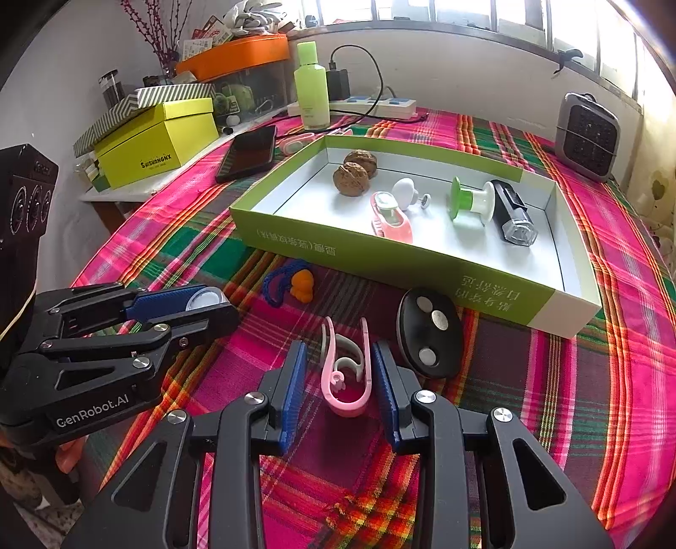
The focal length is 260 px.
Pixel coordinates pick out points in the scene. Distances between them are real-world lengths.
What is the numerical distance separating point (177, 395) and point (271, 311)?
0.260 feet

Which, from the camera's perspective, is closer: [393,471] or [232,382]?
[393,471]

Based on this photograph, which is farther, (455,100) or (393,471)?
(455,100)

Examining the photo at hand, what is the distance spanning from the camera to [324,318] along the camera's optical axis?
5.75 inches

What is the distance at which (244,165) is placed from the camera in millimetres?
282

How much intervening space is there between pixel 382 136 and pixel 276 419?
0.354m

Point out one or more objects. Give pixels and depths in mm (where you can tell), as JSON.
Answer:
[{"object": "green tray", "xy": [380, 258], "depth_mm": 137}, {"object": "pink clip", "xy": [344, 376]}]

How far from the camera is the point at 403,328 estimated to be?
110mm

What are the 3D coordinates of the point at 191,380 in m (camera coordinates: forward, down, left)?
(0.127, 0.057, 0.084)

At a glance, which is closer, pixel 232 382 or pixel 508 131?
pixel 232 382

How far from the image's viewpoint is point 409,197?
0.181m

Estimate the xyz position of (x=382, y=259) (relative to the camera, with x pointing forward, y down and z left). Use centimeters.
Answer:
(13.7, -1.3, -2.5)

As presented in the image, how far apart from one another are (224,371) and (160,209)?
0.260 meters

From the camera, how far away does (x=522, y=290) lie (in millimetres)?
106

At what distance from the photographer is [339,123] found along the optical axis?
38.3 centimetres

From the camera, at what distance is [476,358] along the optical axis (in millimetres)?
118

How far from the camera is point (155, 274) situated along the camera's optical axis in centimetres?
19.1

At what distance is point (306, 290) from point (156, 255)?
0.174m
